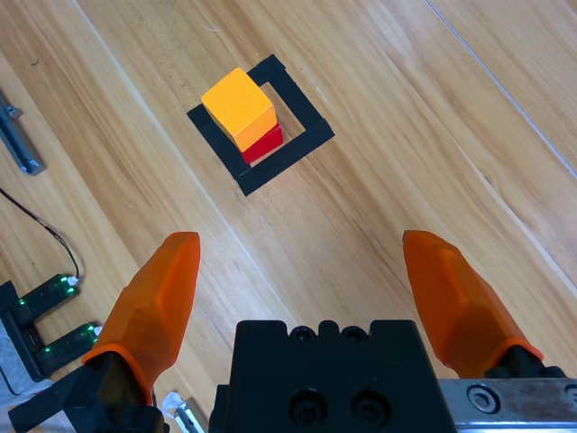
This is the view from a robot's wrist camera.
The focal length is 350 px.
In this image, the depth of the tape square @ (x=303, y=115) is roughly 33.7 cm.
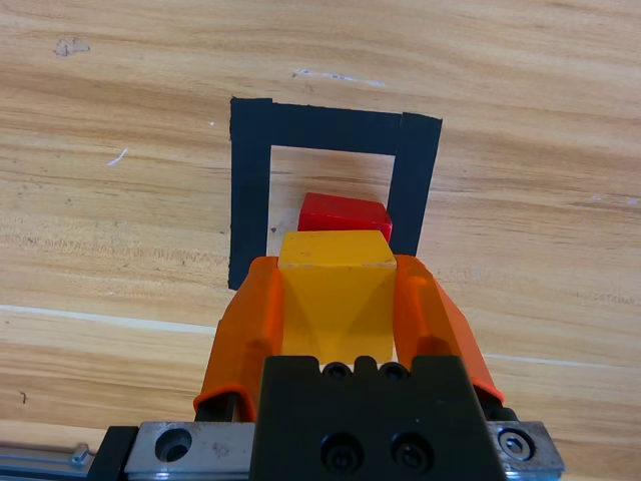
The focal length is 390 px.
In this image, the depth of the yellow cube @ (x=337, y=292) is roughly 13.7 cm.
